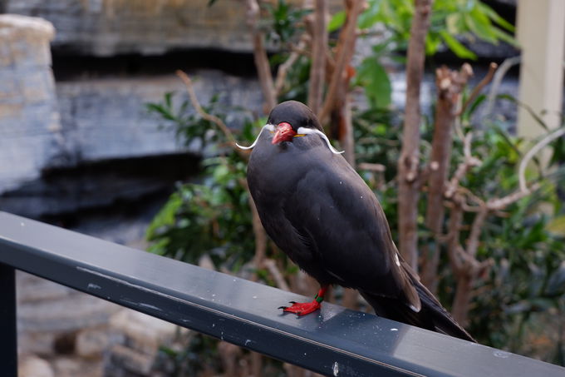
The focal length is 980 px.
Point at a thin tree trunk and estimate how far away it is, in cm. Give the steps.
Pixel: (440, 162)
Edges: (432, 292), (450, 71)
Span in pixels = sqrt((450 - 432)^2 + (292 - 71)^2) = 222 px
Real span: about 32.0 cm
Depth = focal length * real span / span in pixels = 980 * 32.0 / 222 = 141.3 cm
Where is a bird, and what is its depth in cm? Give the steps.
Pixel: (332, 222)
Edges: (261, 129), (469, 340)
Span in pixels = sqrt((469 - 261)^2 + (340 - 129)^2) = 296 px
Real span: about 28.3 cm
Depth = focal length * real span / span in pixels = 980 * 28.3 / 296 = 93.7 cm
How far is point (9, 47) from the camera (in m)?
2.071
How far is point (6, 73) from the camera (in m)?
2.104
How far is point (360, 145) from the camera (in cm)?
171.2
